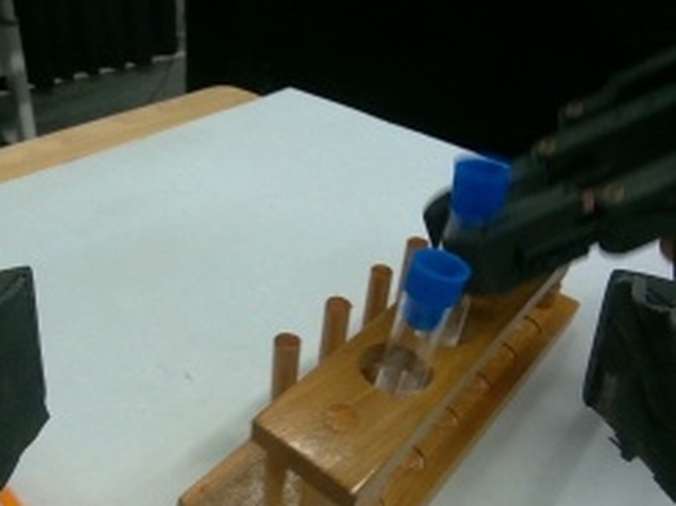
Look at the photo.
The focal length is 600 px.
width of the blue-capped test tube at x=438, y=268 = 13 mm
the blue-capped test tube at x=438, y=268 long side = 44 mm
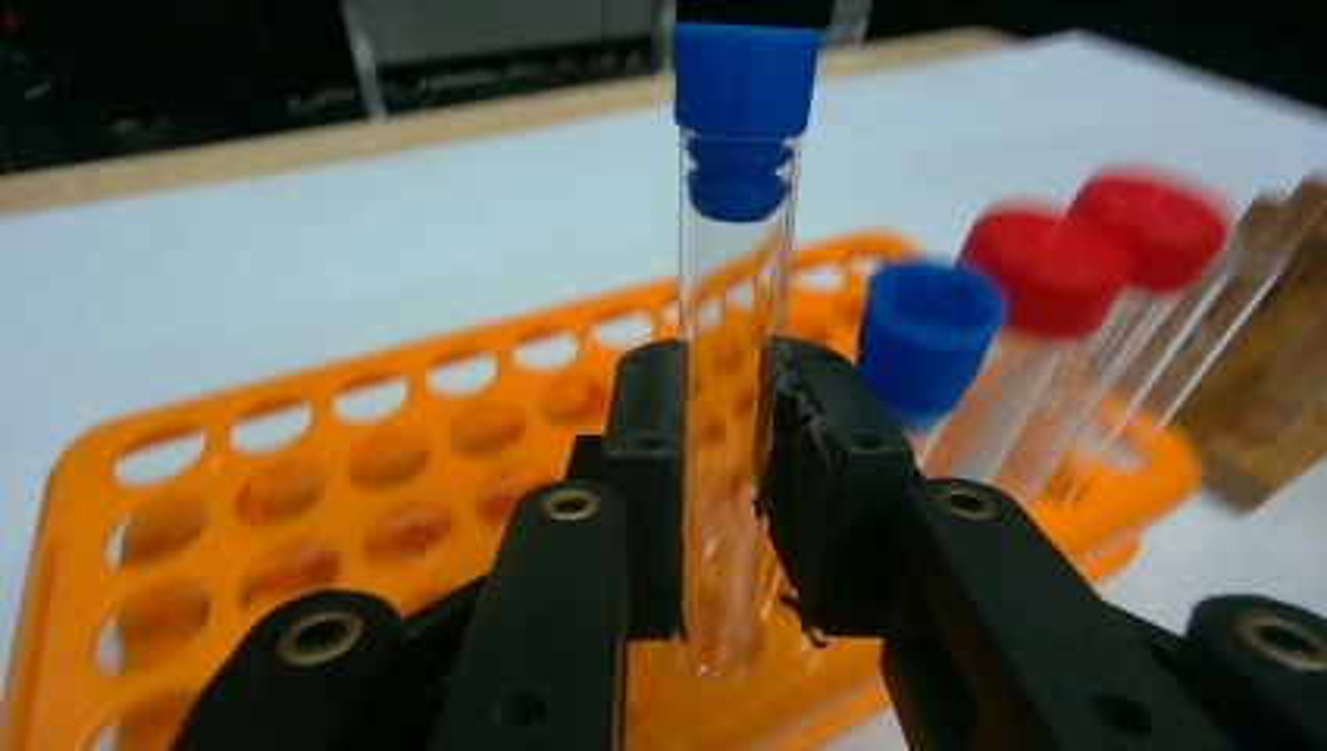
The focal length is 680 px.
width of the blue cap at x=934, y=317 = 15 mm
